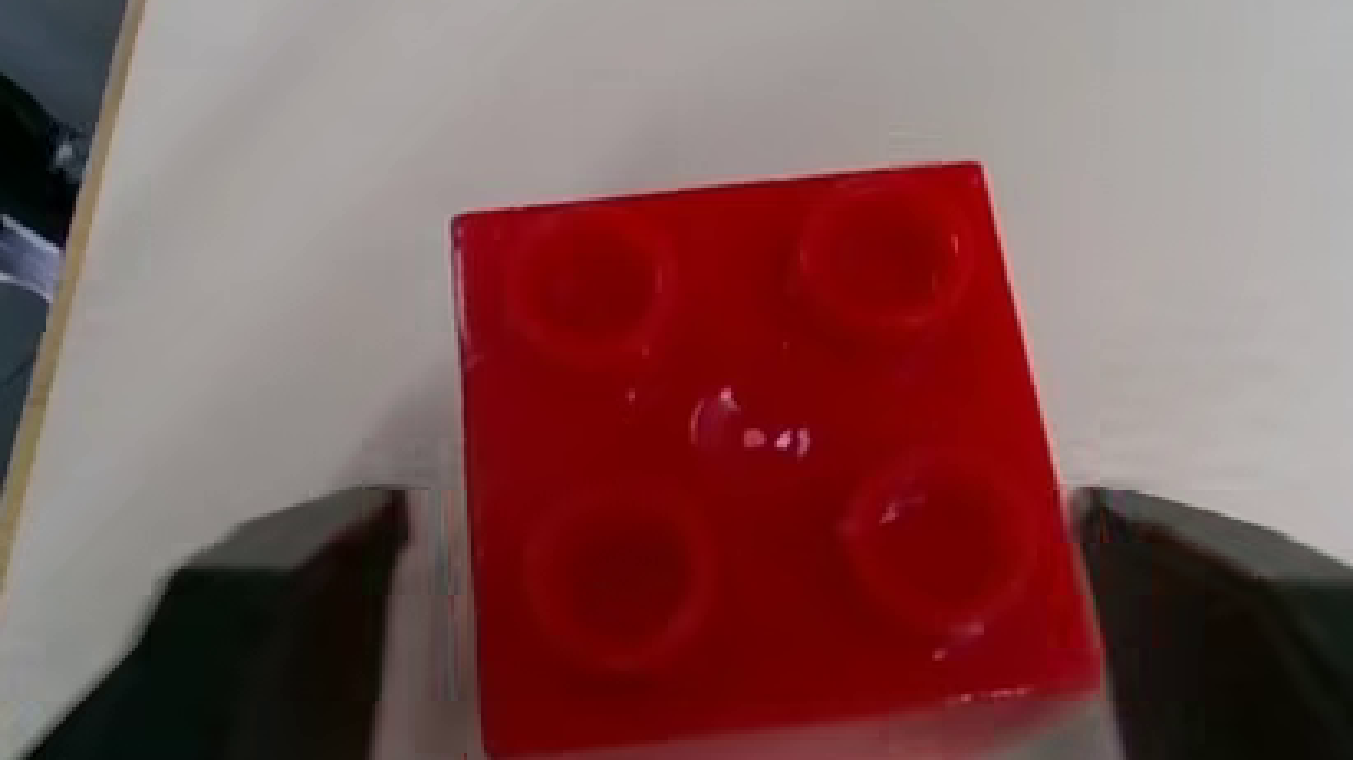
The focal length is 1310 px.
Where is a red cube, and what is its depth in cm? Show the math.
Position in the image: (762, 468)
Opposite edges: (470, 519), (1052, 454)
Size in the image = √((1052 − 470)² + (519 − 454)²) = 586 px
Real size ≈ 3.4 cm
Distance = focal length × real size ÷ size in the image = 1310 × 3.4 ÷ 586 = 7.6 cm
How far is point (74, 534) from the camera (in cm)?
10.3
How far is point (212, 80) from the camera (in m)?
0.122
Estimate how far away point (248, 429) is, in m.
0.108
